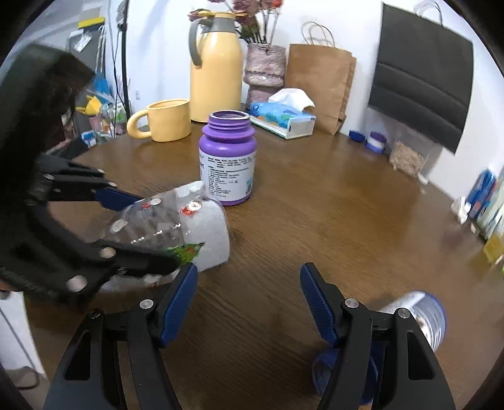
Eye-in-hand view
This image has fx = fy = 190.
Prompt: Pulled directly away from the camera, would the purple bottle at x=228, y=141 lead the way ahead of the yellow mug?
Response: no

Prompt: Imagine walking toward the camera from a point far beyond both objects along its line of sight. Which would you reach second, the purple bottle at x=228, y=141 or the yellow mug?
Response: the purple bottle

Prompt: Would a gripper entering from the left border of the photo reach the yellow mug sooner than one entering from the right border?
Response: yes

